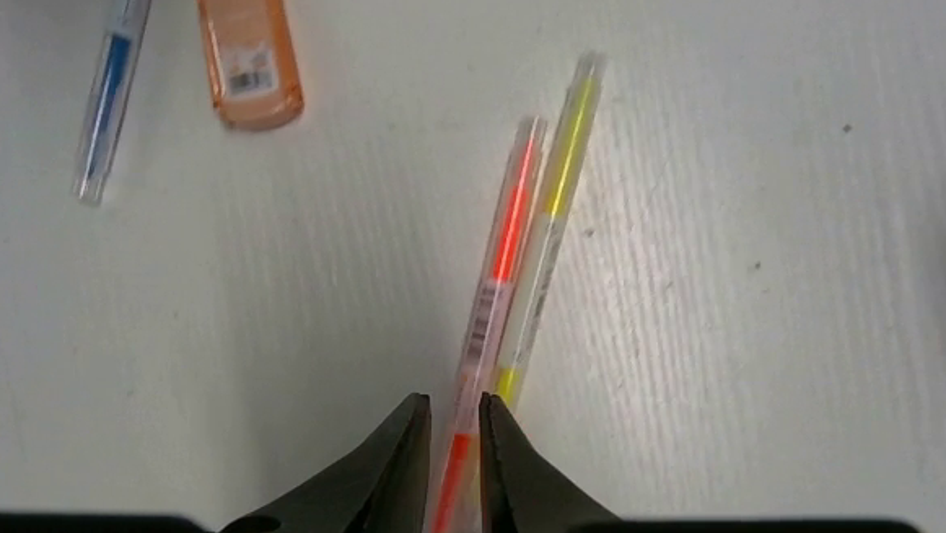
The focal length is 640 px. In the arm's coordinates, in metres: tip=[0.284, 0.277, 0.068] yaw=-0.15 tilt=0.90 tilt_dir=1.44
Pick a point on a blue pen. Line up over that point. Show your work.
Blue pen: at (98, 150)
Where the gripper would land: (465, 393)
Error right in the picture ≈ -0.122 m
Error up in the picture ≈ 0.079 m
Picture right, in the arm's axes = (cos(yaw), sin(yaw)) = (cos(-0.15), sin(-0.15)) = (0.989, -0.149)
Picture up, in the arm's axes = (-sin(yaw), cos(yaw)) = (0.149, 0.989)
Move = error right × picture right + error up × picture up = -0.122 × (0.989, -0.149) + 0.079 × (0.149, 0.989) = (-0.109, 0.096) m
Target = tip + move = (0.284, 0.277) + (-0.109, 0.096) = (0.175, 0.373) m
Distance to move = √((-0.109)² + 0.096²) = 0.145 m
Already lined up (within 0.02 m)? 0.145 ≥ 0.02, so no
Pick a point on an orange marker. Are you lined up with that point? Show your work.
Orange marker: at (492, 297)
Where the gripper would land: (465, 393)
Error right in the picture ≈ 0.008 m
Error up in the picture ≈ 0.030 m
Picture right, in the arm's axes = (cos(yaw), sin(yaw)) = (cos(-0.15), sin(-0.15)) = (0.989, -0.149)
Picture up, in the arm's axes = (-sin(yaw), cos(yaw)) = (0.149, 0.989)
Move = error right × picture right + error up × picture up = 0.008 × (0.989, -0.149) + 0.030 × (0.149, 0.989) = (0.012, 0.028) m
Target = tip + move = (0.284, 0.277) + (0.012, 0.028) = (0.296, 0.305) m
Distance to move = √(0.012² + 0.028²) = 0.030 m
Lined up (within 0.02 m)? 0.030 ≥ 0.02, so no
